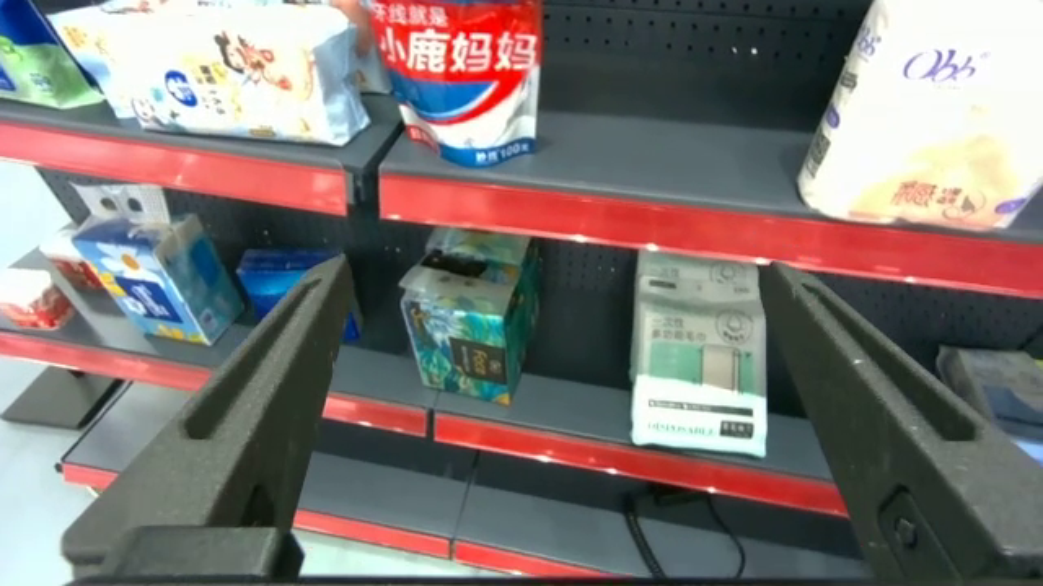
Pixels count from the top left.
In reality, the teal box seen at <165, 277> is 16.3 centimeters wide.
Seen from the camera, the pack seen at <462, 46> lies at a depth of 41.9 centimeters.
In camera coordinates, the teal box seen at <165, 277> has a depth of 70.9 centimeters.
